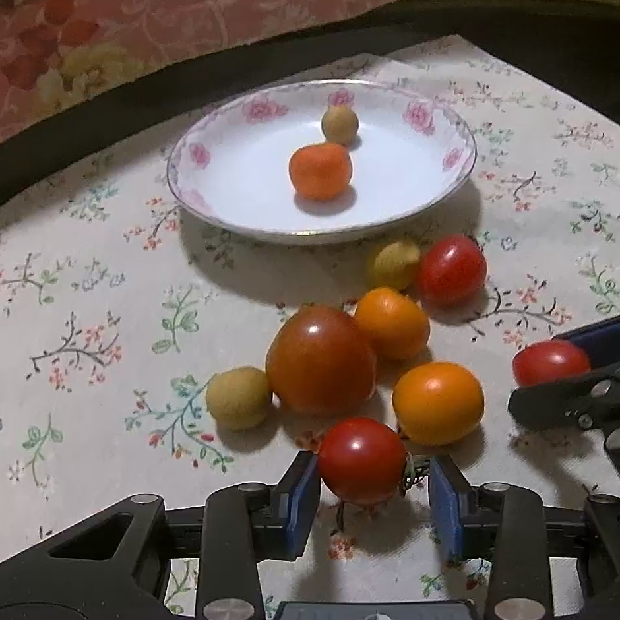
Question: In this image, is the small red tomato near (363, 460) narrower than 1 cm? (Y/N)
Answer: N

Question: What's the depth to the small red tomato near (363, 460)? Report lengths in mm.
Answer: I'd estimate 139 mm.

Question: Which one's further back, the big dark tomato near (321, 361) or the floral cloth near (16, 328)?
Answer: the floral cloth

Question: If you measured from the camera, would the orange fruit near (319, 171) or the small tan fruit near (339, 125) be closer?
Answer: The orange fruit.

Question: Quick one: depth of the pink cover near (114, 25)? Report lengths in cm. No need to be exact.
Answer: It's 26 cm away.

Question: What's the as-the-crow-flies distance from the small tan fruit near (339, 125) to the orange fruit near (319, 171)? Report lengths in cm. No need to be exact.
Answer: Somewhere around 6 cm.

